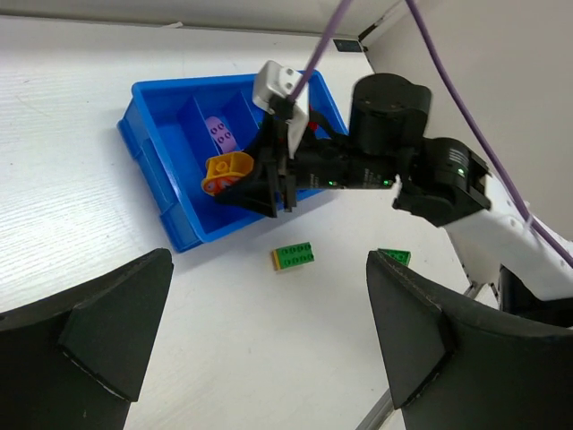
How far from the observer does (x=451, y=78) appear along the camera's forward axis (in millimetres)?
868

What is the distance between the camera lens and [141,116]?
0.39m

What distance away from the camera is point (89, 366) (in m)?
0.09

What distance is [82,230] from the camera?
0.40 meters

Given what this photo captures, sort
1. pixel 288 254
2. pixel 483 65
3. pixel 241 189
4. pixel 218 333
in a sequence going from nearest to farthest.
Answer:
pixel 241 189, pixel 218 333, pixel 288 254, pixel 483 65

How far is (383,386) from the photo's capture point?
61.3 cm

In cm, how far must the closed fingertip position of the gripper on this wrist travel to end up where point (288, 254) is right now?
38.5

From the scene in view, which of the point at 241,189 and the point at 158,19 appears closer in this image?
the point at 241,189

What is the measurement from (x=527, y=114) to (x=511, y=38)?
16.7 centimetres

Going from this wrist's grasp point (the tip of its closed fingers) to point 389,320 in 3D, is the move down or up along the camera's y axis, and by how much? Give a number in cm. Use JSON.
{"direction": "down", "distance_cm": 1.8}

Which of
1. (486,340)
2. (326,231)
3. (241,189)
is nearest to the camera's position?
(486,340)

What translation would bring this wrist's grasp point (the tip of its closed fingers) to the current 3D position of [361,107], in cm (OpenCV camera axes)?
(7.7, -11.4, 16.1)

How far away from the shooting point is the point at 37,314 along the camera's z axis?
78 mm

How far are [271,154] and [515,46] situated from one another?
2.407 ft

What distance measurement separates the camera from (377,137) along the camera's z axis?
0.33m

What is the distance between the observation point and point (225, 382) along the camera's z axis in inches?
17.61

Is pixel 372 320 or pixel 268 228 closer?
pixel 268 228

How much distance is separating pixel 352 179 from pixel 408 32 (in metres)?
0.73

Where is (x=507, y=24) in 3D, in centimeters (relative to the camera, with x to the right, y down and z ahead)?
(49.5, -42.2, 75.7)

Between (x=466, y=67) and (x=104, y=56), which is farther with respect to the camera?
(x=466, y=67)

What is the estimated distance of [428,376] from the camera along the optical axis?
8.7cm

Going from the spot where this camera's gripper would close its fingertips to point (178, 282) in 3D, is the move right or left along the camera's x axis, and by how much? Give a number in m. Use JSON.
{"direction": "left", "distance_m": 0.124}

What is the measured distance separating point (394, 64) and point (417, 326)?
39.83 inches

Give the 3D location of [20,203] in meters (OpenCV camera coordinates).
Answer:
(-0.276, -0.016, 0.369)

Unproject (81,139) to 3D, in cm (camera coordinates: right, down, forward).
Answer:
(-24.2, -9.6, 42.5)

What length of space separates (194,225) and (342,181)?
16.9 centimetres

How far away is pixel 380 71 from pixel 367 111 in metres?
0.78
